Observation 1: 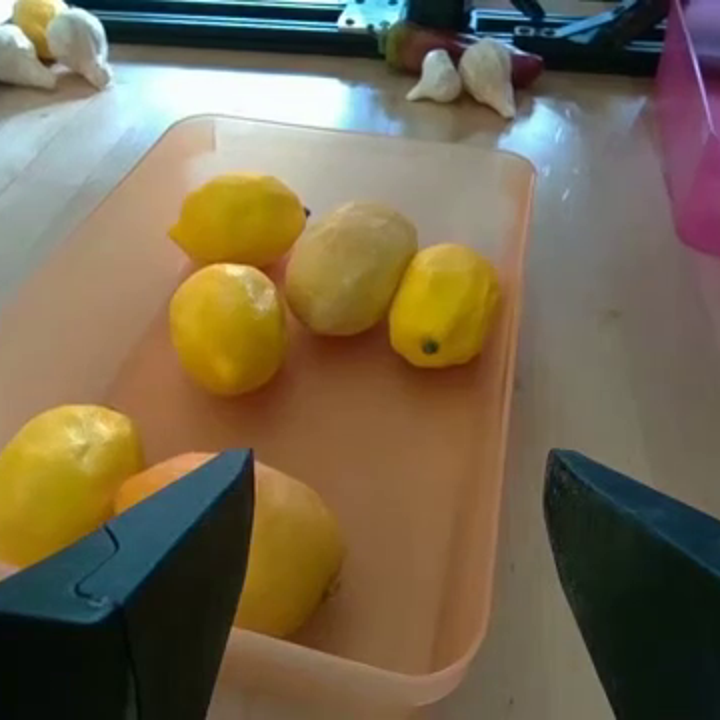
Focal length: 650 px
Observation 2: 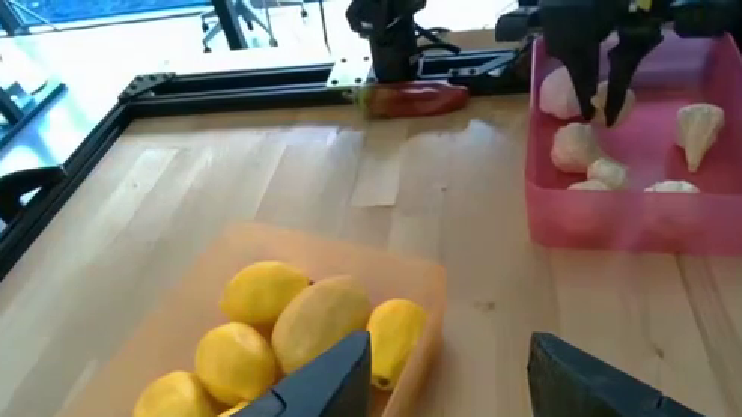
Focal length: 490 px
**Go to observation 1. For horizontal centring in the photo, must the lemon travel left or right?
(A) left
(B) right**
(B)

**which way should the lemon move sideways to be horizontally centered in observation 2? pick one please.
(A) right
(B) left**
(A)

